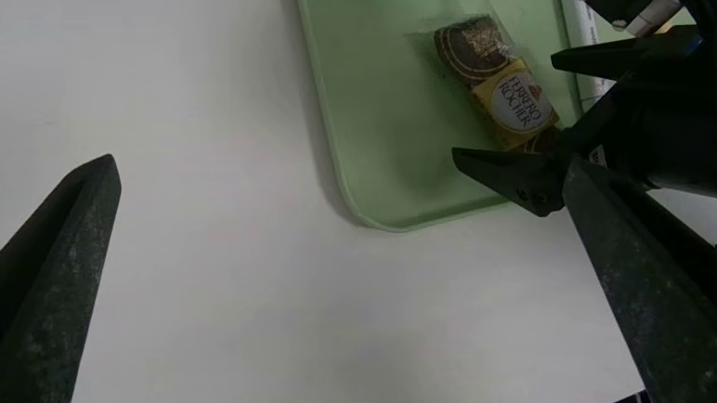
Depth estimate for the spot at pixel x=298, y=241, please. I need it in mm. Looks like 327 mm.
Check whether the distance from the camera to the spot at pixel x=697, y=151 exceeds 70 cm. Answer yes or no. no
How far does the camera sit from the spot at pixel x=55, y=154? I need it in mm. Maybe 280 mm.
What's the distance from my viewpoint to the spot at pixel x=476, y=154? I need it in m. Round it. Depth: 0.33 m.
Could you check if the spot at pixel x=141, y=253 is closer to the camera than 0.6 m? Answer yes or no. yes
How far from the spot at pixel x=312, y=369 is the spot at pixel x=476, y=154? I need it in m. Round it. 0.15 m or so.
